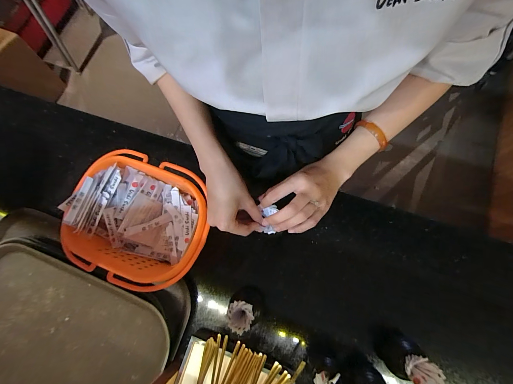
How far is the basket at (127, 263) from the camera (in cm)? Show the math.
Edge pixels: (73, 191), (206, 240)
Actual size ≈ 24.4 cm
Size in pixels = √((206 - 73)² + (240 - 191)²) = 142 px
Focal length ≈ 240 px
Distance from the camera = focal length × actual size / size in pixels = 240 × 24.4 / 142 = 41.2 cm
